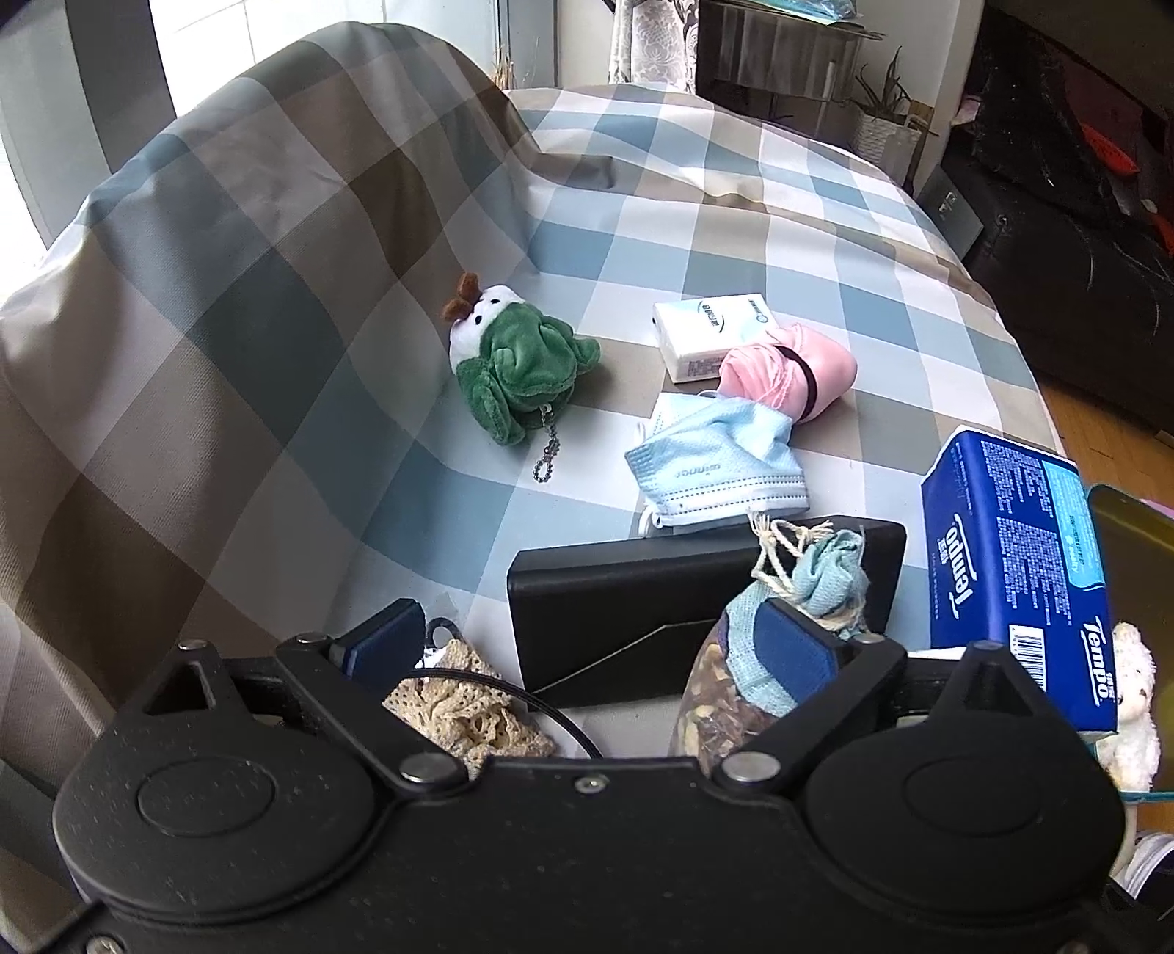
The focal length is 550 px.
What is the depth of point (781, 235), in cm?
40.2
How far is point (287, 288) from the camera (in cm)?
19.0
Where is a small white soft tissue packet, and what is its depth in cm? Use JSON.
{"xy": [695, 329], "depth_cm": 30.4}
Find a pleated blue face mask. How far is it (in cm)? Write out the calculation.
Position in the image: (711, 459)
Endpoints: (629, 466), (787, 446)
Span in the image = sqrt((787 - 629)^2 + (466 - 446)^2) = 159 px
Physical span ≈ 7.3 cm
Depth = focal length * physical span / span in the image = 550 * 7.3 / 159 = 25.3 cm
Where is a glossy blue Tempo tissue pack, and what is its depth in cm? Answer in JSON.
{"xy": [1017, 574], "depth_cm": 18.0}
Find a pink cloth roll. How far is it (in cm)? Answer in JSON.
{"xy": [760, 372], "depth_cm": 26.1}
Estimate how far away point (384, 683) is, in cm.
10.7
